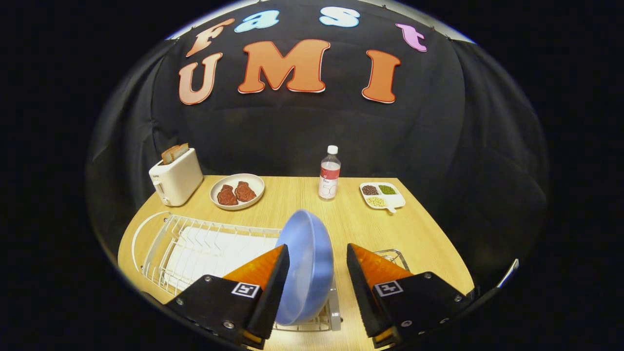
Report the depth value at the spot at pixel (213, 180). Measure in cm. Maybe 56.4 cm.
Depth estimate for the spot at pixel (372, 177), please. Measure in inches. 27.7 in from the camera.
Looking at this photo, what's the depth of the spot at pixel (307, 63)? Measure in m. It's 0.427 m away.
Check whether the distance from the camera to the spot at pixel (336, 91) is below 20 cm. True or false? false
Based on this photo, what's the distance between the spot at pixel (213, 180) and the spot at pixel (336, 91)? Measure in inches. 24.7 in or so.
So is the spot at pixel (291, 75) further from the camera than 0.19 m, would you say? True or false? true
